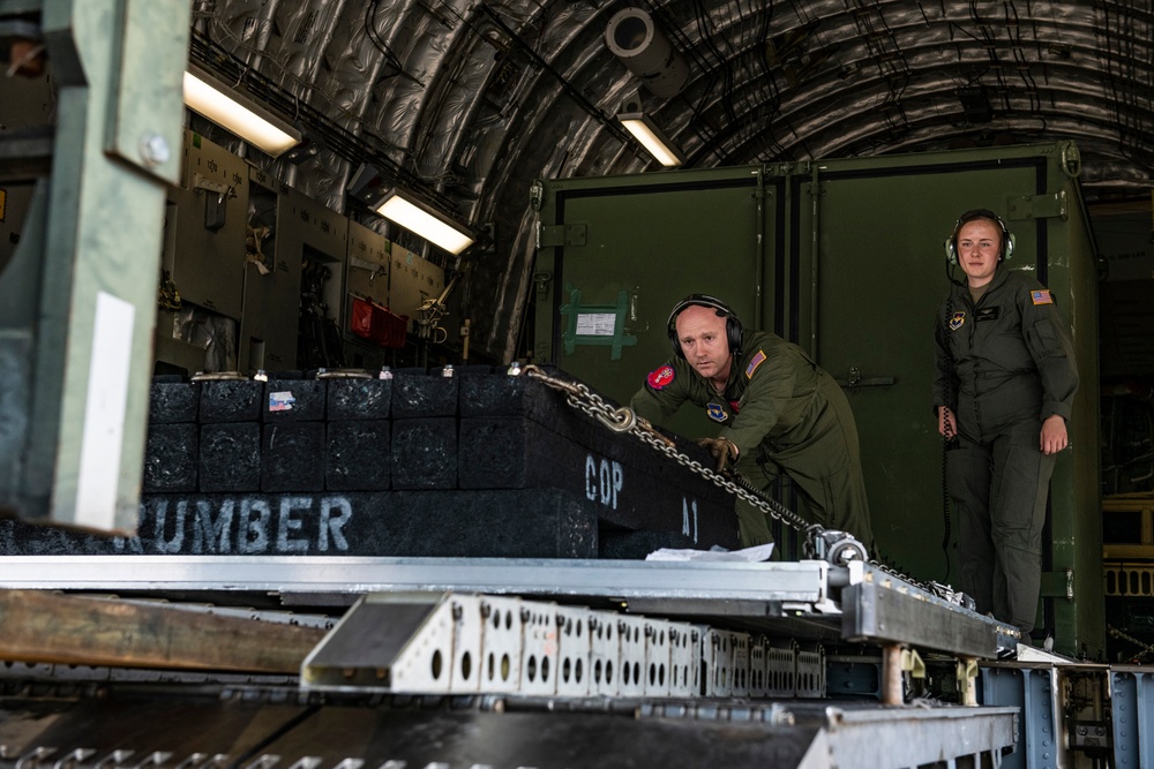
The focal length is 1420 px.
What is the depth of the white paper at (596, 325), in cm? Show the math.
Edge pixels: (576, 323), (615, 324)
Physical span ≈ 22.4 cm
Span in pixels = √((615 - 576)² + (324 - 323)²) = 39 px
Depth = focal length × physical span / span in pixels = 1420 × 22.4 / 39 = 815.6 cm
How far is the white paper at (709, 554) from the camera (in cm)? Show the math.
Edge pixels: (645, 558), (772, 552)
Physical span ≈ 26.0 cm
Span in pixels = √((772 - 645)² + (558 - 552)²) = 127 px
Depth = focal length × physical span / span in pixels = 1420 × 26.0 / 127 = 290.7 cm
